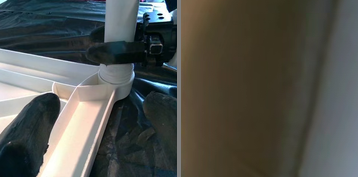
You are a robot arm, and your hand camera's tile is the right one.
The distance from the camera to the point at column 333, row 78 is 0.05 metres.
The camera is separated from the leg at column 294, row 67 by 0.05 metres.
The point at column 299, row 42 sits 0.04 metres from the camera.
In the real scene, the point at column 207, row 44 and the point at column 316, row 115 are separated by 0.02 metres, point to point.
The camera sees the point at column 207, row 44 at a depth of 0.05 metres.
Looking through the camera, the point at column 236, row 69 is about 0.05 metres away.
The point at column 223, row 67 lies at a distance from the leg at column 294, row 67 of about 0.01 metres.
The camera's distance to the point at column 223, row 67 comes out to 0.05 metres.
